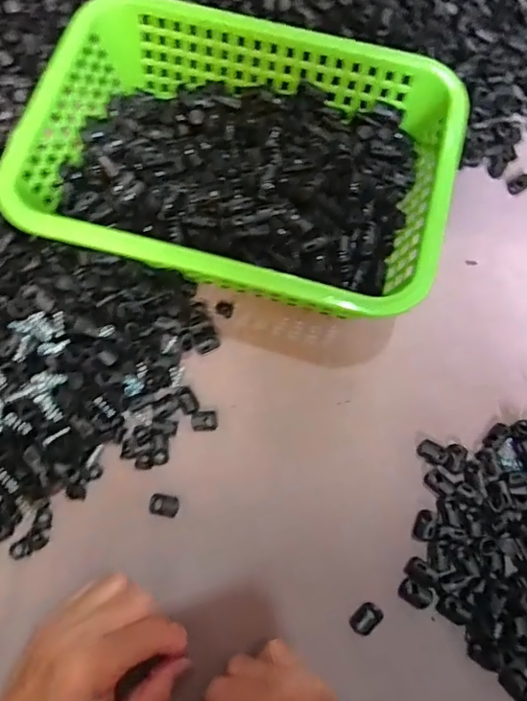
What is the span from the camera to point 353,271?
0.408 m

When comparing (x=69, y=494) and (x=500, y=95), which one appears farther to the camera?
(x=500, y=95)

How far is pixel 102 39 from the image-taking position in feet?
1.440

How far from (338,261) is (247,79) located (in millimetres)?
181

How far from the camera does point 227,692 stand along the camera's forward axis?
306 mm

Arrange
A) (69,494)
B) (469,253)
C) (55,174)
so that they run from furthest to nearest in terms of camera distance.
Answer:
(469,253)
(55,174)
(69,494)

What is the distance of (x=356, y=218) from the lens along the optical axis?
40.4cm

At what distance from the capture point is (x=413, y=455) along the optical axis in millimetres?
398

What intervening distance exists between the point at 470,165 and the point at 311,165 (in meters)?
0.171

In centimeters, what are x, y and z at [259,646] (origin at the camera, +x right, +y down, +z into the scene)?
(-0.3, 19.0, 34.1)

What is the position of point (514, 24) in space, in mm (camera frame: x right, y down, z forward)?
(219, -285, 505)

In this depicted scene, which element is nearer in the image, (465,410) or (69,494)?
(69,494)

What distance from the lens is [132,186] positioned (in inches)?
16.29

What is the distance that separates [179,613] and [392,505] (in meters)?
0.163

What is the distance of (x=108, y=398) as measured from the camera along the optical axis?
14.65 inches

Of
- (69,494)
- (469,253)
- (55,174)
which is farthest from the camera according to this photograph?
(469,253)

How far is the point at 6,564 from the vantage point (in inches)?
13.98

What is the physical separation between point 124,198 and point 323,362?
19.3 centimetres

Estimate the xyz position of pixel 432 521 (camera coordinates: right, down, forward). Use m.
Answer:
(0.116, 0.118, 0.378)

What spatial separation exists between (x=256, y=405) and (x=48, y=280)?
16.8 centimetres

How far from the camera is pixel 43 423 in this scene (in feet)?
1.149

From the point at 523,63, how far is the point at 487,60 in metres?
0.034
